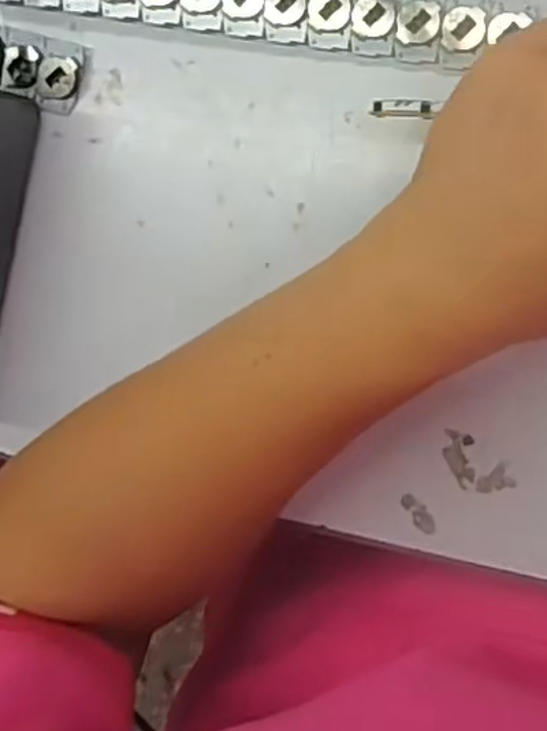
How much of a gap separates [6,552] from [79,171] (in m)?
0.153

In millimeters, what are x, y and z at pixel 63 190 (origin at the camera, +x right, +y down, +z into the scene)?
(-91, -78, 360)

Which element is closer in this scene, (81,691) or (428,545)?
(81,691)

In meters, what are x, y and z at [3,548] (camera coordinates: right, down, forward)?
(-0.091, 0.059, 0.309)

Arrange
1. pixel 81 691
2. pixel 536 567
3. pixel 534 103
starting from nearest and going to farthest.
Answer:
pixel 534 103, pixel 81 691, pixel 536 567

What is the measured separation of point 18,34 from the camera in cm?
35.1

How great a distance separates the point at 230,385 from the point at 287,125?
0.121 metres

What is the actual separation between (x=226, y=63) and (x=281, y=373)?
0.487 ft

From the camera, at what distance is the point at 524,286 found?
226mm

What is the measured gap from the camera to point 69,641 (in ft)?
0.969

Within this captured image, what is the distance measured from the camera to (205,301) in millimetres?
351

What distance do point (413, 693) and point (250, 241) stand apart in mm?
176

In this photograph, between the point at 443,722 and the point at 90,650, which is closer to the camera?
the point at 443,722

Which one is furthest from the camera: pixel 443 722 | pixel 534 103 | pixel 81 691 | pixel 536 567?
pixel 536 567

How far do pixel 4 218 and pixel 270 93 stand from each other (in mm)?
123

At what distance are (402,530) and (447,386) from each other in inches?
2.40

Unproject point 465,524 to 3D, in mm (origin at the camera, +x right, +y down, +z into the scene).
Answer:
(77, 61, 335)

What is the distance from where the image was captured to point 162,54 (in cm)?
34.0

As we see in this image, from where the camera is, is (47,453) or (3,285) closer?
(47,453)

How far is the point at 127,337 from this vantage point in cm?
36.4

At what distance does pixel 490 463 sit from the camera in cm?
32.9

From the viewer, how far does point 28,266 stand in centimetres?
37.1

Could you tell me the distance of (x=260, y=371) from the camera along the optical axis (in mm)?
267
